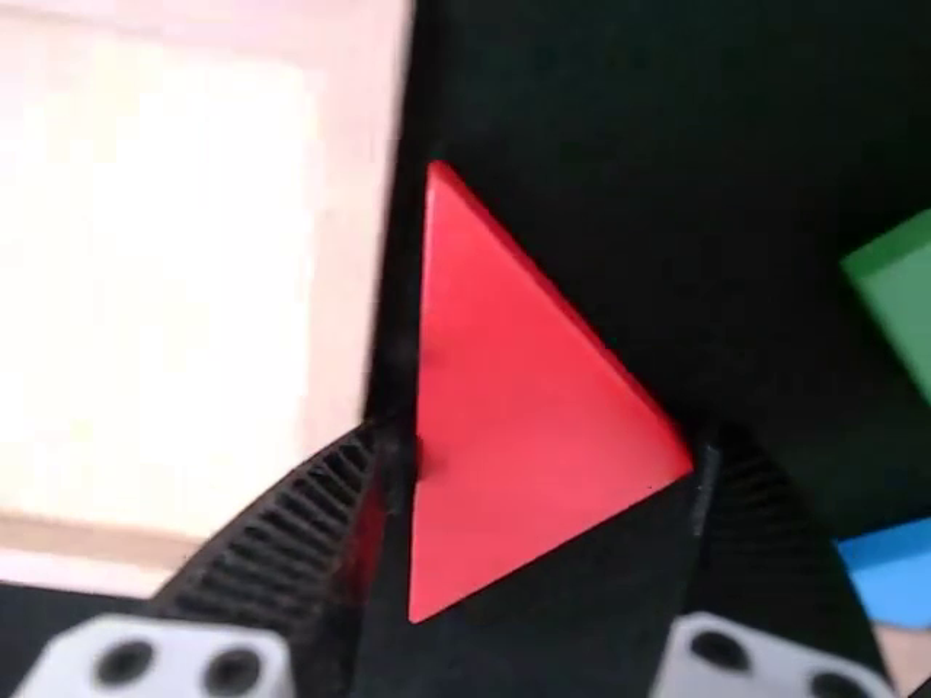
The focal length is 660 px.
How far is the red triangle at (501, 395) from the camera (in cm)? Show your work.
Physical size ≈ 3.9 cm
Edge pixels: (419, 392), (652, 401)
Size in the image = √((652 − 419)² + (401 − 392)²) = 233 px
Distance = focal length × physical size ÷ size in the image = 660 × 3.9 ÷ 233 = 11.0 cm
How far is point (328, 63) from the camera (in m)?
0.09
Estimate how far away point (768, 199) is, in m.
0.10
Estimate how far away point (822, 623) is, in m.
0.08
